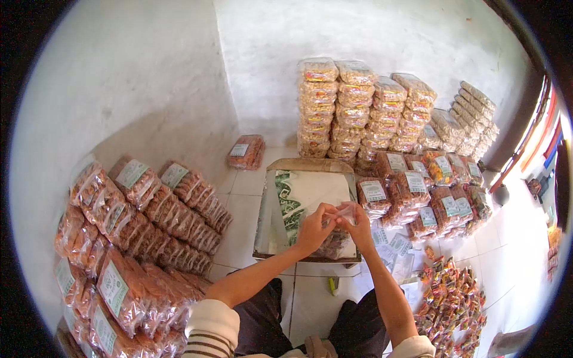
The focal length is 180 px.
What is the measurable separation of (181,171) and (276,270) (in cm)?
48.4

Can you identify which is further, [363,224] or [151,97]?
[151,97]

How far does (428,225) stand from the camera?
653 mm

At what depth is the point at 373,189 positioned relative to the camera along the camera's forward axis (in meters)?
0.724

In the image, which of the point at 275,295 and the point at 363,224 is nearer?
the point at 363,224

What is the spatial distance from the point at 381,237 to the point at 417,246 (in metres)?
0.216

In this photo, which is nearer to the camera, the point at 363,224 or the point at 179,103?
the point at 363,224

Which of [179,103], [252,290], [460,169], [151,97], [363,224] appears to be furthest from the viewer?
[460,169]

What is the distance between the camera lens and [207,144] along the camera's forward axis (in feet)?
2.841

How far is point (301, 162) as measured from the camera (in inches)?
31.46

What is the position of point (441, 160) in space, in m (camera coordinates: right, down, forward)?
(0.782, -0.132, 0.693)

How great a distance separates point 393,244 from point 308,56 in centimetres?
102.6

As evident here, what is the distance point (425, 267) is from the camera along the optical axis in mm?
638

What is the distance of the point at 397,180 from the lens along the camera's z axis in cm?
67.4

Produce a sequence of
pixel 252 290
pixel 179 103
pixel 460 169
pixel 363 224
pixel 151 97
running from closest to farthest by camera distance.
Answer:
1. pixel 252 290
2. pixel 363 224
3. pixel 151 97
4. pixel 179 103
5. pixel 460 169

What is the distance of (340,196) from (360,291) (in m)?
0.424

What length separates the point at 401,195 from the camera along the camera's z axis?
0.642 m

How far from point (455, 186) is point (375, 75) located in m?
0.701

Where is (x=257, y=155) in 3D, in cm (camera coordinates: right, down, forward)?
(-19.2, -18.8, 110.3)

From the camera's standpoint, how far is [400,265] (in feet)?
2.267

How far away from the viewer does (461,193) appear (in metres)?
0.649

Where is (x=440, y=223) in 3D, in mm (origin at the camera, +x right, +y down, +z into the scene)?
(702, 175, 623)

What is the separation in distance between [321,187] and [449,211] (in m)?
0.626
